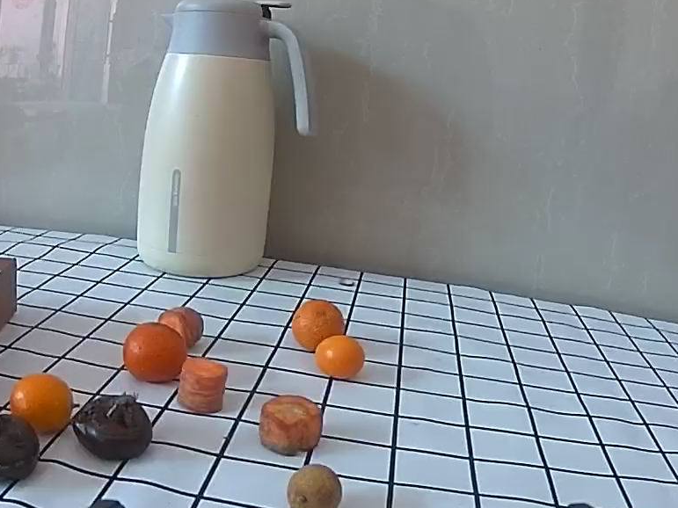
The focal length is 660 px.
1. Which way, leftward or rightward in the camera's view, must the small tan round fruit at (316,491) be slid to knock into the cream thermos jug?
Leftward
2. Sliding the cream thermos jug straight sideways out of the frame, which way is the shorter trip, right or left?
Left
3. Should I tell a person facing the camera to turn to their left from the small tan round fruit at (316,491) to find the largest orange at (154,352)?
No
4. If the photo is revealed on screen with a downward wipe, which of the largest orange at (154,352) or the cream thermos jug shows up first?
The cream thermos jug
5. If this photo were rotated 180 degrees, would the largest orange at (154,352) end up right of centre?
Yes
